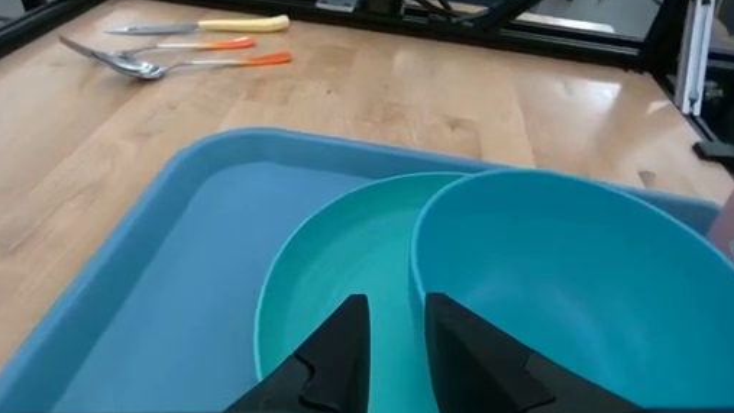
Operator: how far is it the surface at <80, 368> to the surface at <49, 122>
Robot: Best guess: 25.4 cm.
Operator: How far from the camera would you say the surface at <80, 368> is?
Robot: Estimated at 22.0 cm.
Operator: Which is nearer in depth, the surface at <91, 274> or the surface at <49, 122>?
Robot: That would be the surface at <91, 274>.
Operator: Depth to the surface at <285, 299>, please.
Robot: The surface at <285, 299> sits about 23.4 cm away.
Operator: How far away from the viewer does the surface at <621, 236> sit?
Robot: Roughly 24.6 cm from the viewpoint.
